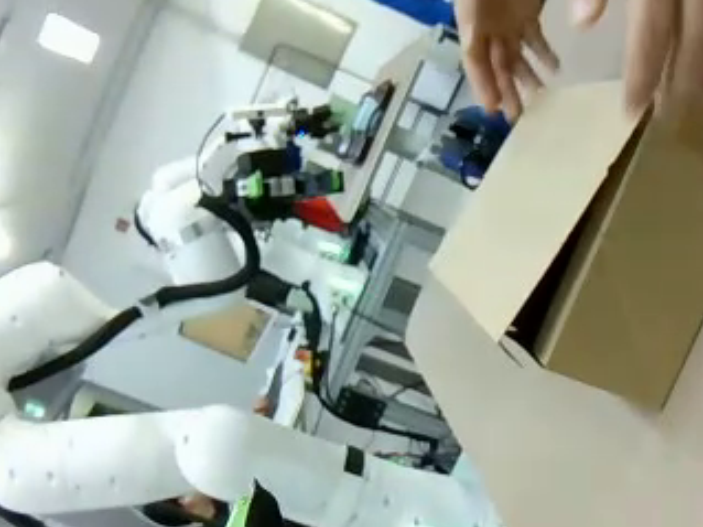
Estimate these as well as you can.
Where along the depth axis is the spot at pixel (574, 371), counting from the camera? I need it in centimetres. Close to 44.2 centimetres.
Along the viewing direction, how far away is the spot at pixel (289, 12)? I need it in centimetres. Roughly 617.7 centimetres.
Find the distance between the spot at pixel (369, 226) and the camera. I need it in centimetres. 267.3 centimetres.
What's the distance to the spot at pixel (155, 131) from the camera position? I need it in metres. Roughly 6.250 metres from the viewpoint.
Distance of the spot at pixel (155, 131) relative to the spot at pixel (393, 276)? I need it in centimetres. Roughly 436.7 centimetres.
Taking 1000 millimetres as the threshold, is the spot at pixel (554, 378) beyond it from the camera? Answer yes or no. No
